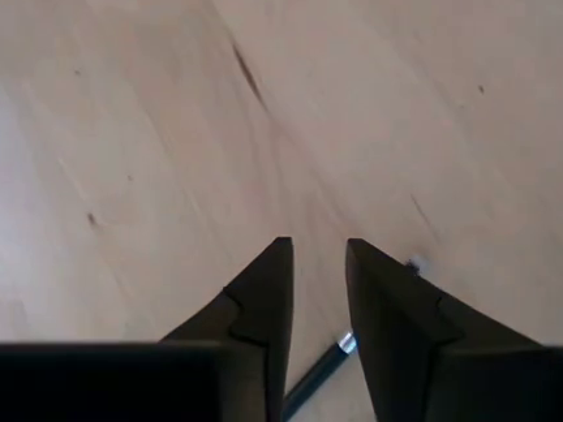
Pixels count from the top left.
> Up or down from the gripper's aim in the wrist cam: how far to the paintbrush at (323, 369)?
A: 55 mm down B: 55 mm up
A
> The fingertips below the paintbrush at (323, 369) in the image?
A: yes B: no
B
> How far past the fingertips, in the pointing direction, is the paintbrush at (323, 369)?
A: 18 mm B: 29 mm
A
